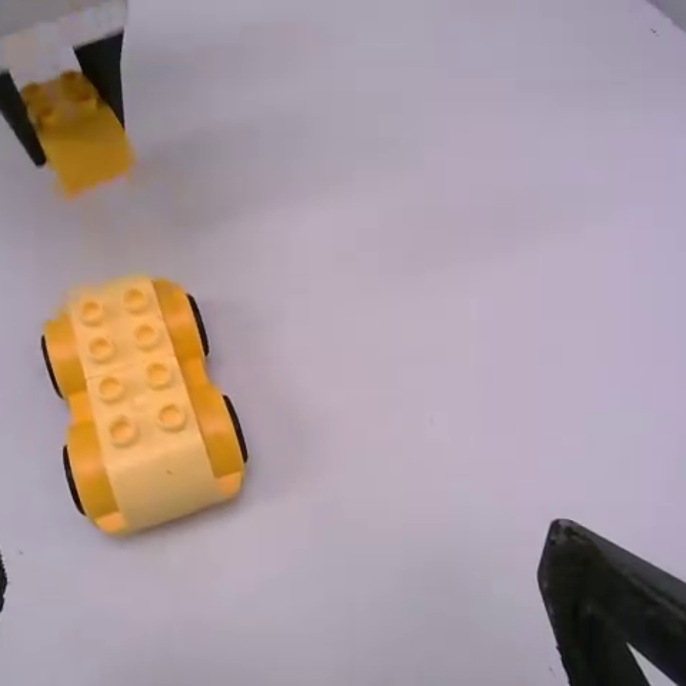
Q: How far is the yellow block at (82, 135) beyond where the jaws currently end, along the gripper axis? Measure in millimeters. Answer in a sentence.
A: I'd say 159 mm.
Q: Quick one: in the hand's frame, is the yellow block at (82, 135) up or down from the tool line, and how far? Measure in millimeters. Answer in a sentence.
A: The gripper's vertical error to the yellow block at (82, 135), expressed in its own frame, is 53 mm up.
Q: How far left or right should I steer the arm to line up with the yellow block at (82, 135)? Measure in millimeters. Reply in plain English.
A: Roughly 72 mm to the left for the yellow block at (82, 135).
